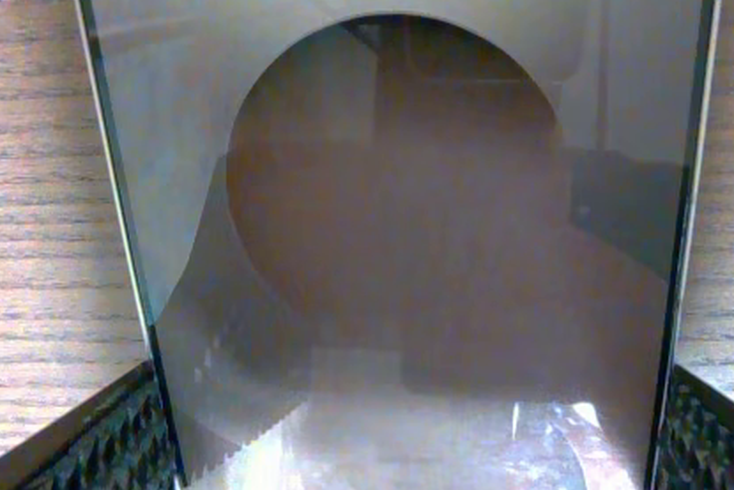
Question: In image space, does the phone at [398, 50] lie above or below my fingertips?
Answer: above

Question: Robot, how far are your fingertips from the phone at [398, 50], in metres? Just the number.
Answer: 0.057

